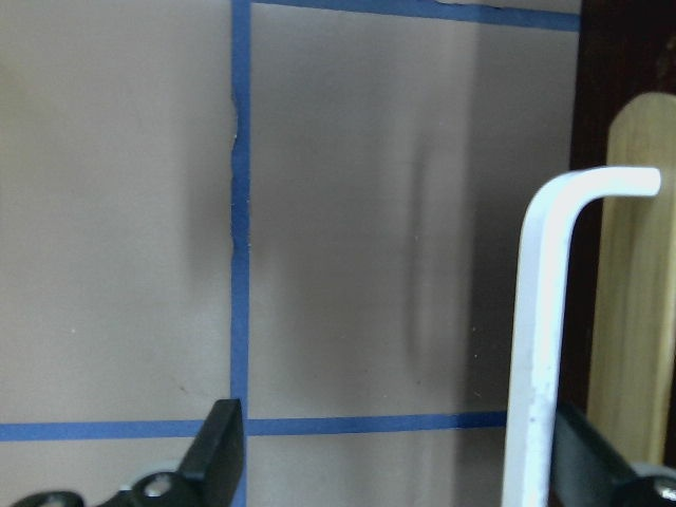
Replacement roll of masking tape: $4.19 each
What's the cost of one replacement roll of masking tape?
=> $4.19
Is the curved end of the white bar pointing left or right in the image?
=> The curved end points to the right.
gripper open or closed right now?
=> The gripper is open, with its two fingers spread apart.
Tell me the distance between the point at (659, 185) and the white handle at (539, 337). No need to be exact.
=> About 0.07 m.
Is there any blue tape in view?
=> Yes, there are strips of blue tape on the surface.
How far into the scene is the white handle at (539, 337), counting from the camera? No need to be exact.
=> About 0.14 m.
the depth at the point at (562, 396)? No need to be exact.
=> About 0.20 m.
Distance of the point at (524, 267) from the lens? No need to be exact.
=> About 0.15 m.
